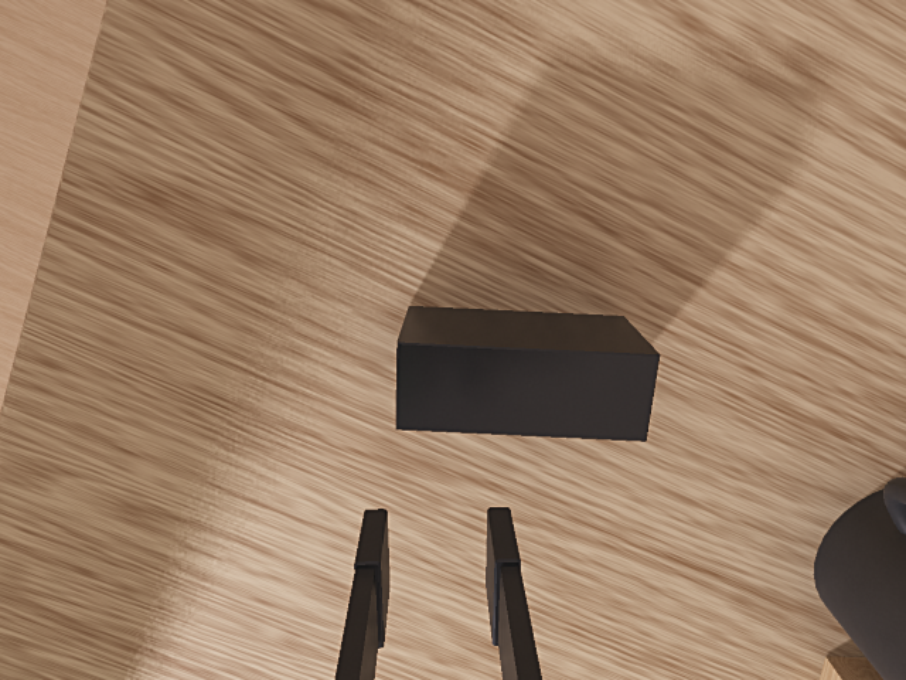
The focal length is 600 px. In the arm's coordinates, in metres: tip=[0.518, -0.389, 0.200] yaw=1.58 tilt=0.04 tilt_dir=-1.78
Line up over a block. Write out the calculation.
Block: at (524, 374)
Spot straight below the gripper: (447, 382)
Error right in the picture ≈ 0.027 m
Error up in the picture ≈ 0.023 m
Picture right, in the arm's axes = (cos(yaw), sin(yaw)) = (cos(1.58), sin(1.58)) = (-0.009, 1.000)
Picture up, in the arm's axes = (-sin(yaw), cos(yaw)) = (-1.000, -0.009)
Move = error right · picture right + error up · picture up = 0.027 · (-0.009, 1.000) + 0.023 · (-1.000, -0.009) = (-0.023, 0.027) m
Goal = tip + move = (0.518, -0.389) + (-0.023, 0.027) = (0.495, -0.362) m
Length of the move = √((-0.023)² + 0.027²) = 0.035 m
Lined up before moving (within 0.02 m)? 0.035 ≥ 0.02, so no
